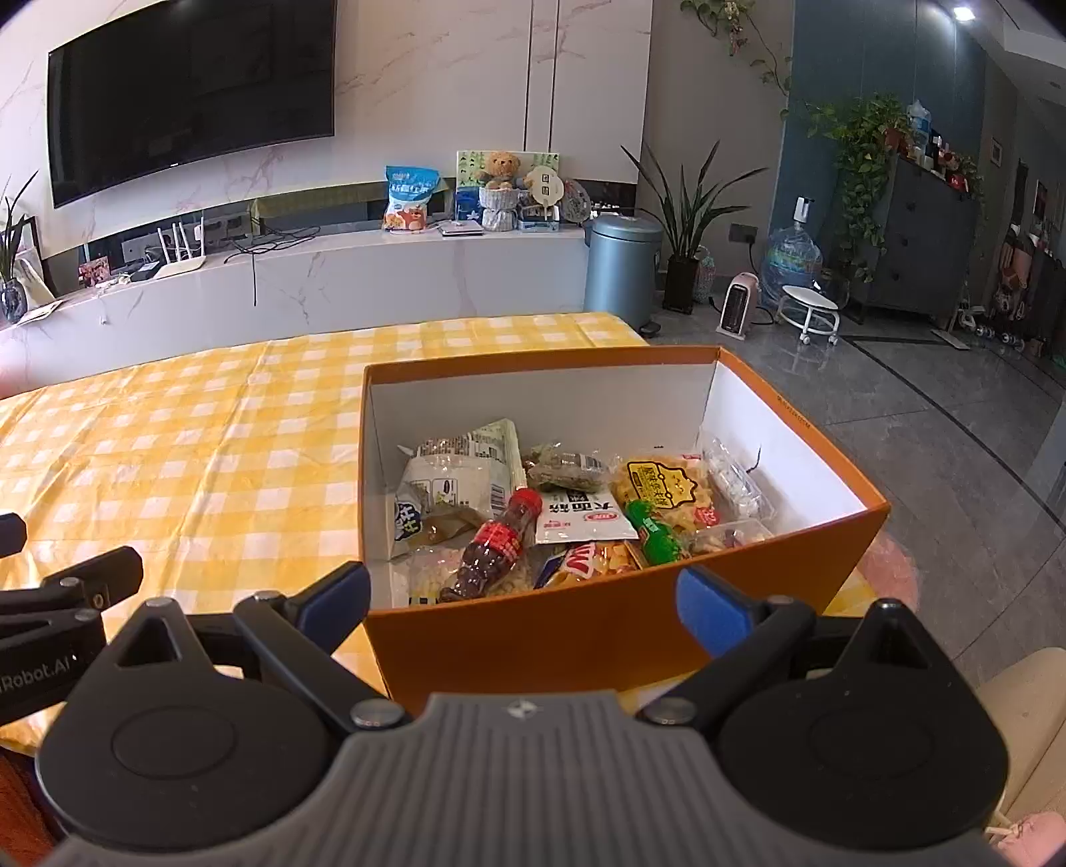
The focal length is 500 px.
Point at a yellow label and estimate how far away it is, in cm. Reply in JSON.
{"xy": [664, 485], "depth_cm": 37.0}
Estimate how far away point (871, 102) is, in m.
1.54
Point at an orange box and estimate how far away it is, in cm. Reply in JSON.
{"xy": [608, 633], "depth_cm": 21.0}
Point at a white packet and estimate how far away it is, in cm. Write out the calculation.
Position in the image: (571, 516)
Endpoints: (538, 517), (623, 513)
Apparent size = sqrt((623 - 538)**2 + (517 - 513)**2) = 85 px
Actual size ~ 5.6 cm
Depth = focal length * actual size / apparent size = 500 * 5.6 / 85 = 32.9 cm
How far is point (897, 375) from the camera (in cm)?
167.5
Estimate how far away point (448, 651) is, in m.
0.19
